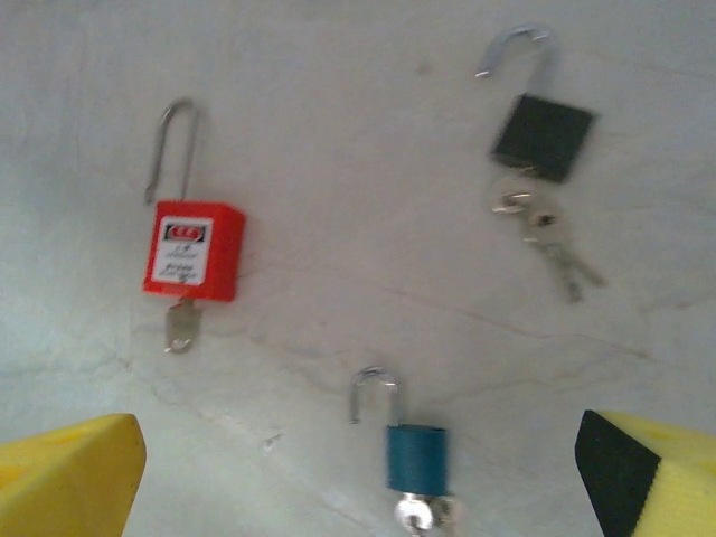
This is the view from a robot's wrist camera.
Would a rightward sideways sweep of the gripper, in the camera's view, be the direction that could clip the red padlock?
Answer: no
Taking x to grow rightward, would the offset dx = x_object - x_centre for the red padlock be positive or negative?
Answer: negative
